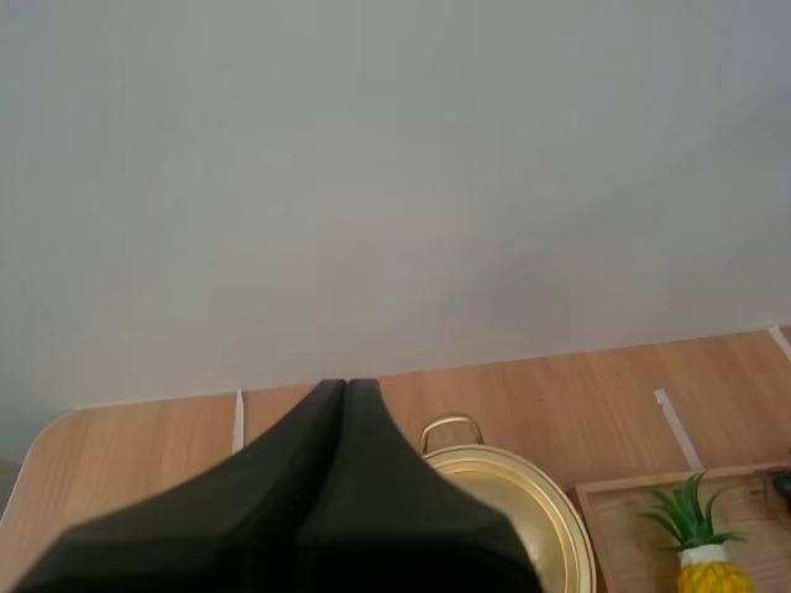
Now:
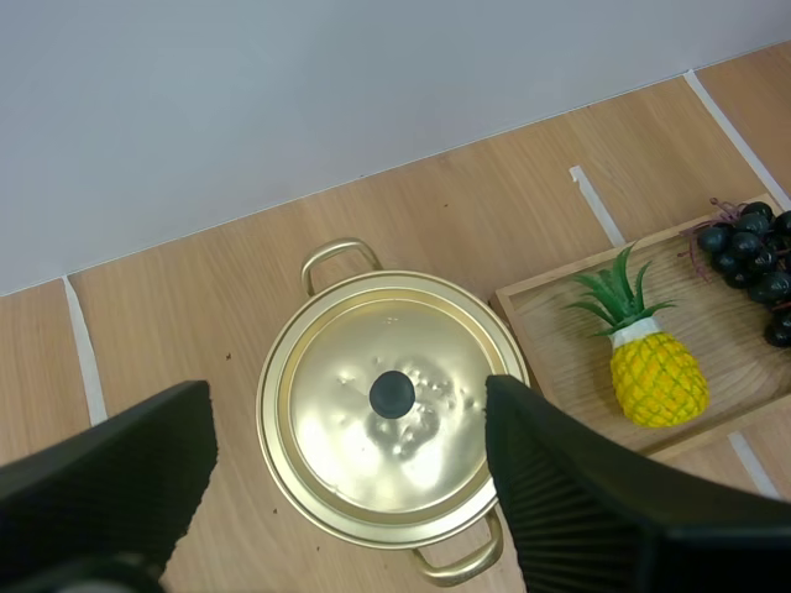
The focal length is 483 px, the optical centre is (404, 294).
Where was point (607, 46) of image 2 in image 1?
[693, 301]
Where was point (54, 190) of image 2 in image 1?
[267, 335]
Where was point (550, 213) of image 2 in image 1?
[633, 426]
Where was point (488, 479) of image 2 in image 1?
out of view
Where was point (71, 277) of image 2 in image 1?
[244, 393]
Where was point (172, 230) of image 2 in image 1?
[325, 374]
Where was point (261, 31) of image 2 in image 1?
[437, 265]
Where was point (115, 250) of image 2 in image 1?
[280, 380]
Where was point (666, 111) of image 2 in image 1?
[750, 358]
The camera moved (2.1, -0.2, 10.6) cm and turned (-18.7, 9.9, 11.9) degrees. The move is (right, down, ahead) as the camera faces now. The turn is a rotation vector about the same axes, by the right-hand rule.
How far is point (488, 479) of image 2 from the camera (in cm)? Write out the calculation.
Same point in image 1: out of view, so can't triangulate
Estimated depth ≈ 28.5 cm
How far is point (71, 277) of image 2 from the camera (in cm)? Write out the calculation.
Same point in image 1: (244, 393)
Lens distortion: small
Without the rotation = (244, 393) rotated by (18.7, -9.9, -11.9) degrees = (159, 277)
Shift in x = 159 − 71 = 88 px
Pixels from centre = 159 − 404 = -245 px
Depth = (focal length × move right − pixels from centre × move ahead) ÷ shift = (483 × 2.1 − (-245) × 10.6) ÷ 88 = (1014.3 − (-2597)) ÷ 88 = 3611.3 ÷ 88 = 41.0 cm
